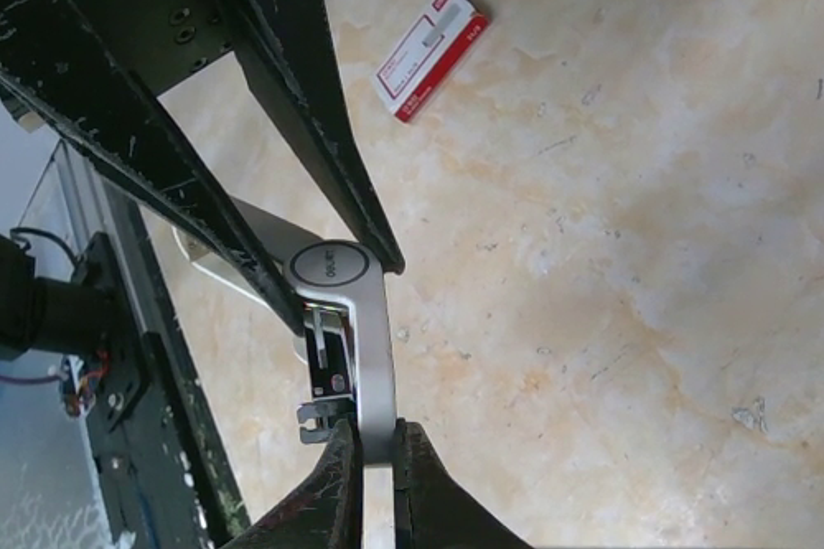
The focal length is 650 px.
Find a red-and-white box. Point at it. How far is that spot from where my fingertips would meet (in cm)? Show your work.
Where the fingertips would meet: at (389, 434), depth ~ 14.9 cm
Red-and-white box: at (450, 23), depth ~ 33.5 cm
Ahead = object depth - fingertip depth = 33.5 - 14.9 = 18.6 cm
Right of the fingertips ~ 2.7 cm
Down from the fingertips ~ -18.9 cm
Total distance = sqrt(ahead**2 + right**2 + down**2) = sqrt(18.6**2 + 2.7**2 + (-18.9)**2) = 26.7 cm
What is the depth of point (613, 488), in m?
0.25
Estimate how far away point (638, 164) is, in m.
0.27
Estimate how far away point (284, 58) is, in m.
0.13
